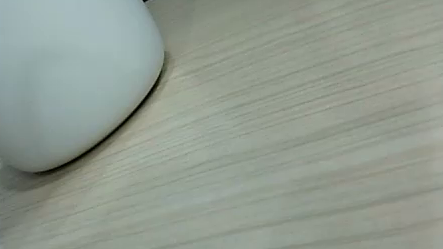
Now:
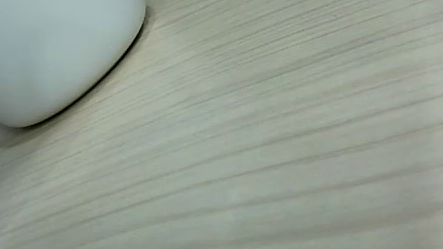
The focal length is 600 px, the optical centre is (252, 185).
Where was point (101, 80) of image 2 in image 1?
[117, 129]
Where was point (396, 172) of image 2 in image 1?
out of view
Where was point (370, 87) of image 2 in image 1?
[397, 166]
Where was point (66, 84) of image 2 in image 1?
[80, 133]
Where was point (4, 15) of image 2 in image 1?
[17, 59]
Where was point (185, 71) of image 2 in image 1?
[204, 130]
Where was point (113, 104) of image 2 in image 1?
[129, 158]
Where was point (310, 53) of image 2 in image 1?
[335, 122]
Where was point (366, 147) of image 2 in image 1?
[391, 233]
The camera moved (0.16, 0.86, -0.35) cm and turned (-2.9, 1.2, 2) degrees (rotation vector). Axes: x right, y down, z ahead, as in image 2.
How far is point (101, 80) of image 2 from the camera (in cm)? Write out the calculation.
Same point in image 1: (117, 129)
Lens distortion: too large to triangulate
Estimated depth: about 18.3 cm
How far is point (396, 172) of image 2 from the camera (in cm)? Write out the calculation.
Same point in image 1: out of view, so can't triangulate
Estimated depth: about 9.2 cm
